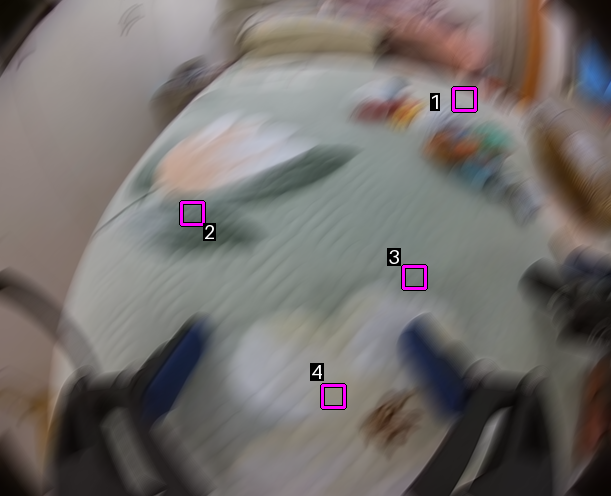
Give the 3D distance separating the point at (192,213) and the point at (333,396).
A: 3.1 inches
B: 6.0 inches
B
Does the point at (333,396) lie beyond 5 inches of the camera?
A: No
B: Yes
A
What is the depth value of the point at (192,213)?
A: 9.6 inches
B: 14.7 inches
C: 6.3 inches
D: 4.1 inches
C
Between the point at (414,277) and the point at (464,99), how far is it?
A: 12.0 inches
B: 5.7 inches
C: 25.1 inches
C
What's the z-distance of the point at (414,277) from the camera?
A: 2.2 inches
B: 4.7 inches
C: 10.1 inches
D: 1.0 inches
B
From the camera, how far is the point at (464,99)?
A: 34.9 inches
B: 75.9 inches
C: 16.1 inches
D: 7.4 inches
C
